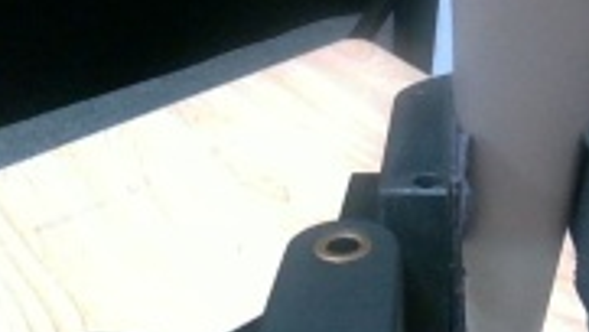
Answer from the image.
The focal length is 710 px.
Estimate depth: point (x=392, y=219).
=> 76 millimetres
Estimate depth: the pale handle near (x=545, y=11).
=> 69 millimetres
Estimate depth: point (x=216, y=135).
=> 583 millimetres
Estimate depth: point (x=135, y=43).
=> 1512 millimetres
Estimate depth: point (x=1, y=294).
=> 467 millimetres
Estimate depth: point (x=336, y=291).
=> 66 millimetres
